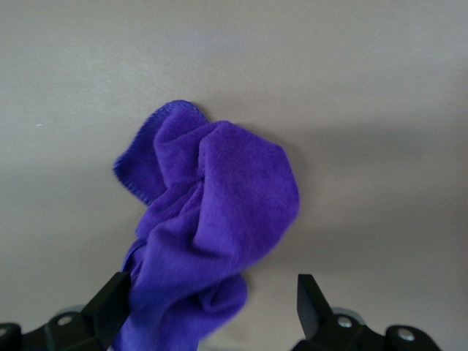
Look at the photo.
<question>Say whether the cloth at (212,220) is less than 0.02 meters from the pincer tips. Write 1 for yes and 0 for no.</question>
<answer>0</answer>
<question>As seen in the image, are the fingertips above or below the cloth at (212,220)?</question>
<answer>below</answer>
